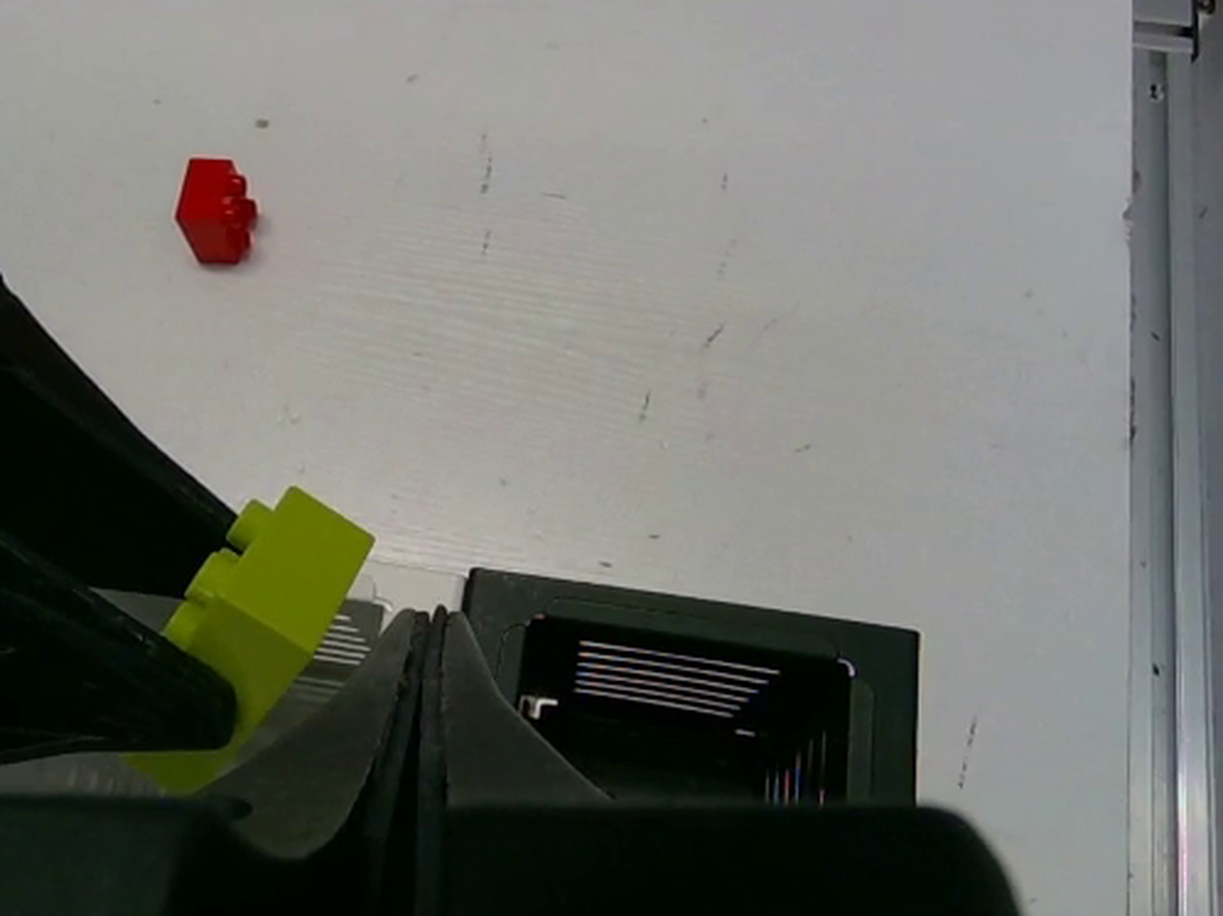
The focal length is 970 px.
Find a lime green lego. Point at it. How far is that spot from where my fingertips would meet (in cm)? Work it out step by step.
Where the fingertips would meet: pixel (431, 635), depth ≈ 14.9 cm
Lime green lego: pixel (261, 605), depth ≈ 17.2 cm
Forward = object depth − fingertip depth = 17.2 − 14.9 = 2.3 cm
Right of the fingertips ≈ -3.1 cm
Down from the fingertips ≈ -0.3 cm
Straight-line distance = √(forward² + right² + down²) = √(2.3² + (-3.1)² + (-0.3)²) = 3.9 cm
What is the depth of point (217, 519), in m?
0.190
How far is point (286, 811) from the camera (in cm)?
7.5
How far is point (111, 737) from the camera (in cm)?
16.5
